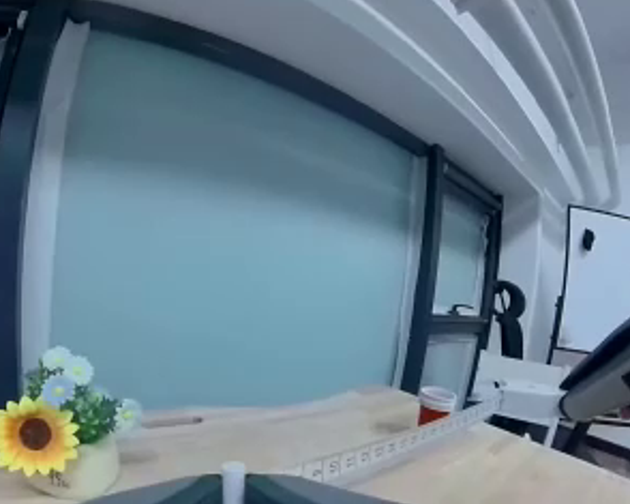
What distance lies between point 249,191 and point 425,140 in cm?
99.5

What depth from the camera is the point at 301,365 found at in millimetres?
1178

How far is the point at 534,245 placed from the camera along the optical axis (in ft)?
6.73

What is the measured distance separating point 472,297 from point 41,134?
236.4 centimetres

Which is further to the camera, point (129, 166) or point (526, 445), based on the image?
point (129, 166)

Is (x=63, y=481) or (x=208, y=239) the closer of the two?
(x=63, y=481)

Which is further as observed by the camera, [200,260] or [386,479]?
[200,260]

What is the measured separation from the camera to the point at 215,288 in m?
0.95

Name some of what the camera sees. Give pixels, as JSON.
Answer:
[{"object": "tape", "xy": [384, 449]}]

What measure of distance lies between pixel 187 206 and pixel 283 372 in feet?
2.21

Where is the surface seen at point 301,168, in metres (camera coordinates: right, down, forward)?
(-0.045, -0.303, 1.184)

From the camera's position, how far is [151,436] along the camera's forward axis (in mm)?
432

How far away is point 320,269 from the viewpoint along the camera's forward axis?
4.053 ft

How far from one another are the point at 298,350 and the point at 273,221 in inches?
19.03

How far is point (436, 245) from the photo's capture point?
161.4 centimetres

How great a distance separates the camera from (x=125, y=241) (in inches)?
30.87

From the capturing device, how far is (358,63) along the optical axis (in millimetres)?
1053

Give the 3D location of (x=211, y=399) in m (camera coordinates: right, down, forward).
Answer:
(-0.328, 0.481, 0.932)
